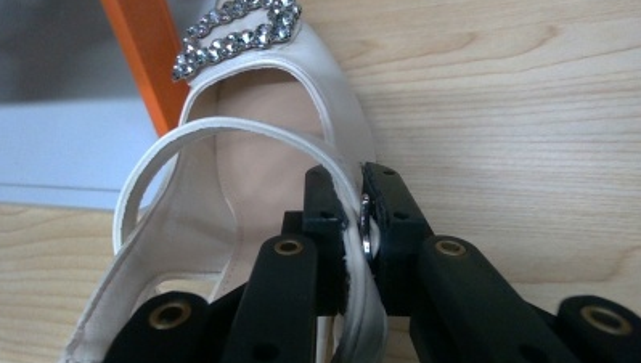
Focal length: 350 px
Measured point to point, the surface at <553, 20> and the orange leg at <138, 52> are 0.185 metres apart.
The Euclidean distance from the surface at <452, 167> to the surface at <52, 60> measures 0.254 metres.
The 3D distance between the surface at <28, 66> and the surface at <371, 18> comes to 0.226 metres.
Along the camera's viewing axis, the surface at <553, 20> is 0.159 metres out.
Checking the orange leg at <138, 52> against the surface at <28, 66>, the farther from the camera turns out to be the surface at <28, 66>.
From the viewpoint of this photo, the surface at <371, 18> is 0.182 metres away.
